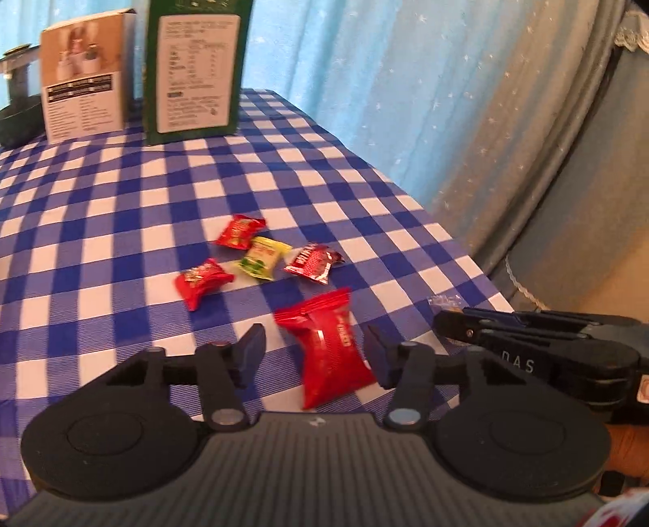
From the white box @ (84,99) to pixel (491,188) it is 114.1 centimeters.
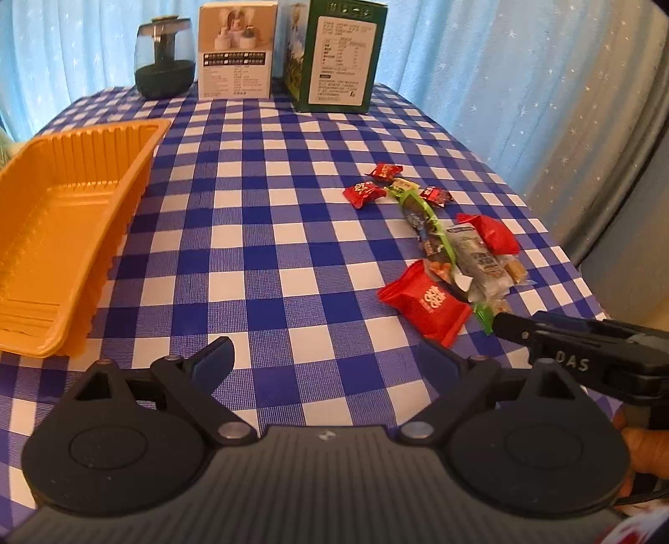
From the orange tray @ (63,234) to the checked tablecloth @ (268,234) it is 21.8 centimeters.
